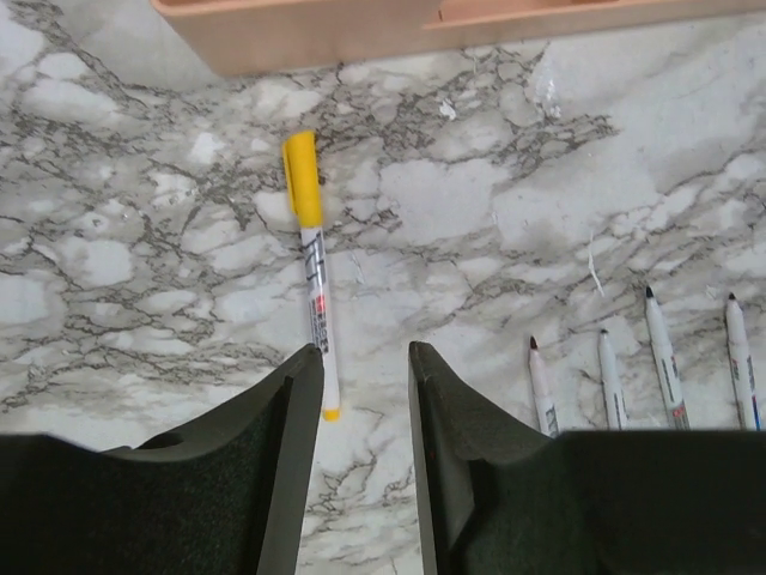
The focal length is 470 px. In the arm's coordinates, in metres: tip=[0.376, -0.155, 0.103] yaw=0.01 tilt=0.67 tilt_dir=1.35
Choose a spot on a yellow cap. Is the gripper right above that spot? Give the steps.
Yellow cap: pixel (299, 150)
Where the gripper would land: (339, 292)
Error right in the image ≈ -0.017 m
Error up in the image ≈ 0.066 m
Image right, in the arm's axes = (cos(yaw), sin(yaw)) = (cos(0.01), sin(0.01)) = (1.000, 0.010)
Image up, in the arm's axes = (-sin(yaw), cos(yaw)) = (-0.010, 1.000)
Move = error right × image right + error up × image up = -0.017 × (1.000, 0.010) + 0.066 × (-0.010, 1.000) = (-0.018, 0.066) m
Target = tip + move = (0.376, -0.155) + (-0.018, 0.066) = (0.358, -0.089) m
Length of the move = √((-0.018)² + 0.066²) = 0.068 m
Lined up (within 0.02 m)? 0.068 ≥ 0.02, so no
